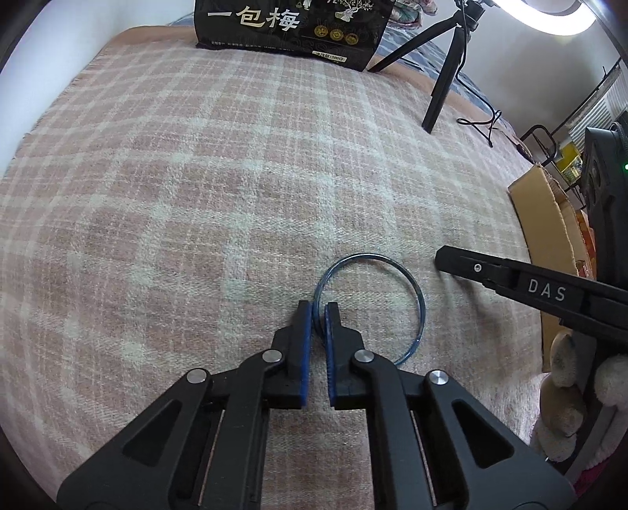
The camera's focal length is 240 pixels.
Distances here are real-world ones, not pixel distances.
point-to-point distance the spot at [470, 211]–the spot at [249, 95] ... 23cm
more distant of the spot at [257, 147] / the spot at [421, 347] ... The spot at [257, 147]
estimated depth of the spot at [249, 95] ... 17cm
the spot at [423, 398]-the spot at [206, 136] closer to camera ... The spot at [423, 398]
